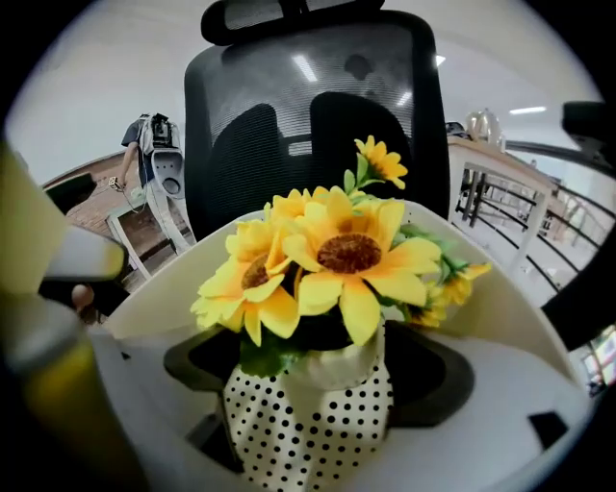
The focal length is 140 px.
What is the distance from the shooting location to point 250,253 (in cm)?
9.6

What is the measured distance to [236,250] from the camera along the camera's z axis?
0.097 meters

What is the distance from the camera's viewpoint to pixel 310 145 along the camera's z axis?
0.661 ft

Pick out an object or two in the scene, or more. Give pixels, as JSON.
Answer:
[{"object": "mesh backrest", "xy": [318, 106]}]

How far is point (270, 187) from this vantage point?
0.240 metres

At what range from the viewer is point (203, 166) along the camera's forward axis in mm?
237
